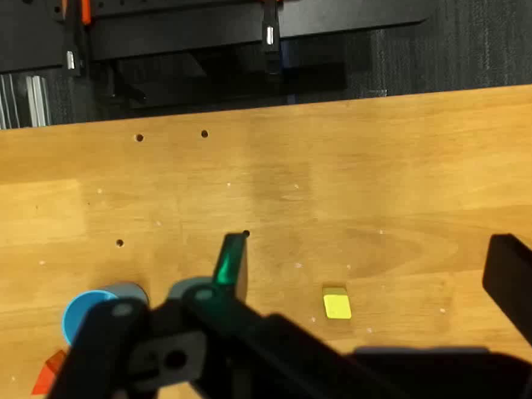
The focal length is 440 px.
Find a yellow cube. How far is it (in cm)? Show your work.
Position in the image: (335, 294)
Edge pixels: (334, 285), (339, 318)
Size in pixels = sqrt((339 - 334)^2 + (318 - 285)^2) = 33 px
Actual size: about 4.0 cm
Distance = focal length * actual size / size in pixels = 440 * 4.0 / 33 = 53.3 cm
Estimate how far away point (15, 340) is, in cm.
57.4
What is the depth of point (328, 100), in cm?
127.2
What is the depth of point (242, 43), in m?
0.543
